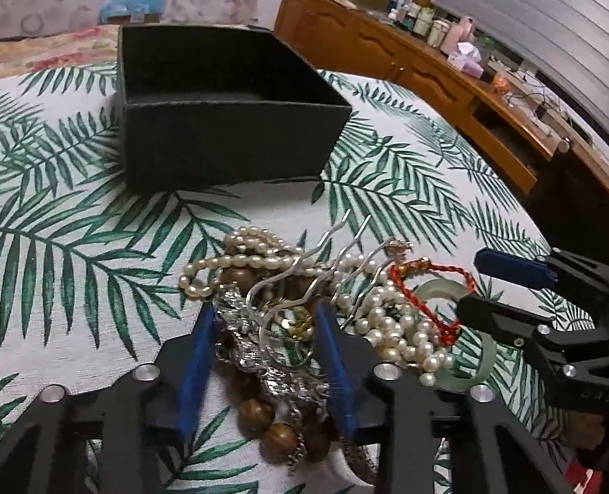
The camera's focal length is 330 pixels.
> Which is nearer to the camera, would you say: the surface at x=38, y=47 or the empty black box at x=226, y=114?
The empty black box at x=226, y=114 is closer to the camera.
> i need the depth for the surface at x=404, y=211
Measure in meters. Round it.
0.23m, roughly.
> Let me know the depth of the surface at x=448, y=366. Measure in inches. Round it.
6in from the camera.
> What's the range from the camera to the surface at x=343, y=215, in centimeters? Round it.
About 21cm.
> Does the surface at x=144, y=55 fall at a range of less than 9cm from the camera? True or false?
false
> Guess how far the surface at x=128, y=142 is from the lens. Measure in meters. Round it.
0.13m from the camera.
